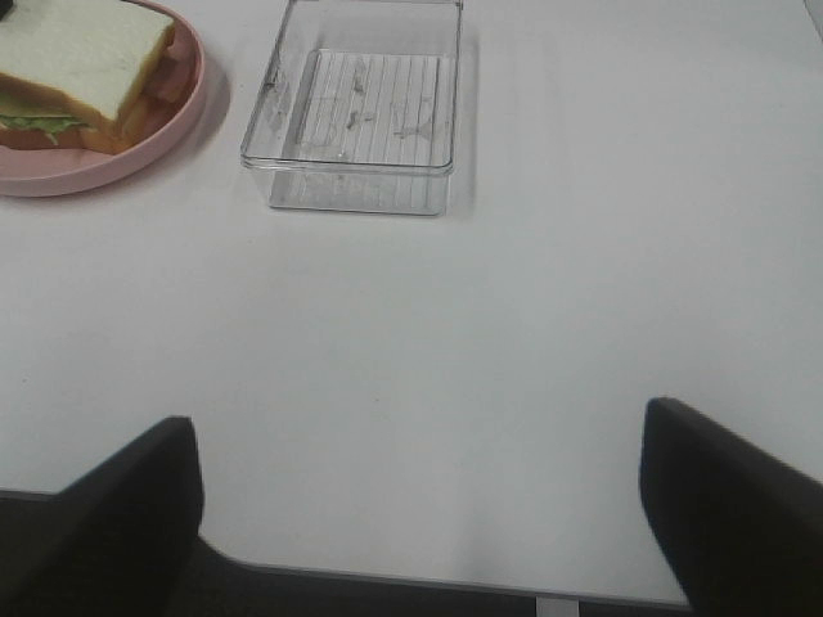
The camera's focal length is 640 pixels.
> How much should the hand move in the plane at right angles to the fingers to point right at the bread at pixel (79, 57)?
Left by 8.8 in and up by 2.3 in.
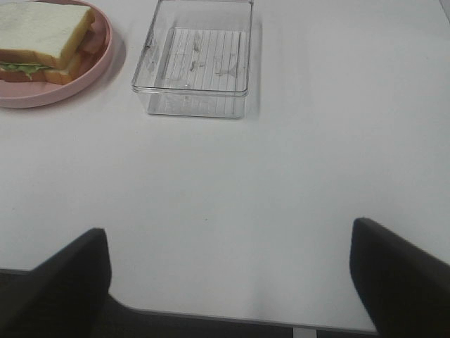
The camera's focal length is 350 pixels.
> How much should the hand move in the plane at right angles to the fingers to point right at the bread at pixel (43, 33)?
Left by 8.7 in and up by 2.2 in.
